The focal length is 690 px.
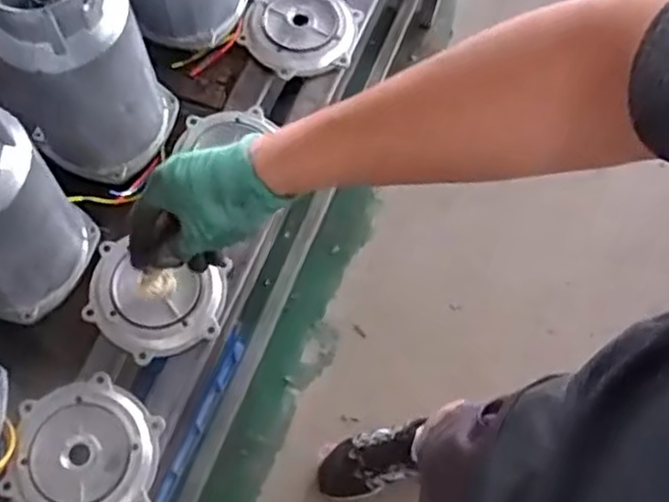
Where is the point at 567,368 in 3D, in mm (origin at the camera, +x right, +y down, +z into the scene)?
(484, 246, 1502)

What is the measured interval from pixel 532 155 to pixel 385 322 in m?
1.094

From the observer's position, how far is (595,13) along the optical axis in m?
0.393

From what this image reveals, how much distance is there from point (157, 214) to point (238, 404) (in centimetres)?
88.1

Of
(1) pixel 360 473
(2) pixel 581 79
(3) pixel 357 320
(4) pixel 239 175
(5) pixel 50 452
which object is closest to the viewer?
(2) pixel 581 79

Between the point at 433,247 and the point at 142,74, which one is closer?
the point at 142,74

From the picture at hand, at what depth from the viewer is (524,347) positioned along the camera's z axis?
1.526m

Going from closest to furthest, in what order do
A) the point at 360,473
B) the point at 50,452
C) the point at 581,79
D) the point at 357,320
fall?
the point at 581,79, the point at 50,452, the point at 360,473, the point at 357,320

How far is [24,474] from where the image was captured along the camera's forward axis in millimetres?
563

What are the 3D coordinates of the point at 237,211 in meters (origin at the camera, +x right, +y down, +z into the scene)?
(-0.069, -0.028, 0.489)

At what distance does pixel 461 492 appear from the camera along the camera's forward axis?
1.865 feet

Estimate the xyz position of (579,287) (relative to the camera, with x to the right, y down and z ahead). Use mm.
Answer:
(514, 77, 1522)

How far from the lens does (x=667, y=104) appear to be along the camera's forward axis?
1.040 ft

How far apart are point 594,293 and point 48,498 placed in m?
1.245

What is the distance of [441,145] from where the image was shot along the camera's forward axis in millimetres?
453

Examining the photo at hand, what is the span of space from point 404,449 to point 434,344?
0.898 ft

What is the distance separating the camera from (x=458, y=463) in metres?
0.591

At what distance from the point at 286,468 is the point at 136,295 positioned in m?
0.856

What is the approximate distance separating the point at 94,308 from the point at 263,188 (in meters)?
0.240

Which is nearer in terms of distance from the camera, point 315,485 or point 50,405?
point 50,405

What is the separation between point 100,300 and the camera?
2.073ft

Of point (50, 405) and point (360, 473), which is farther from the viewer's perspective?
point (360, 473)

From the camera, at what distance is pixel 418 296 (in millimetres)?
1533
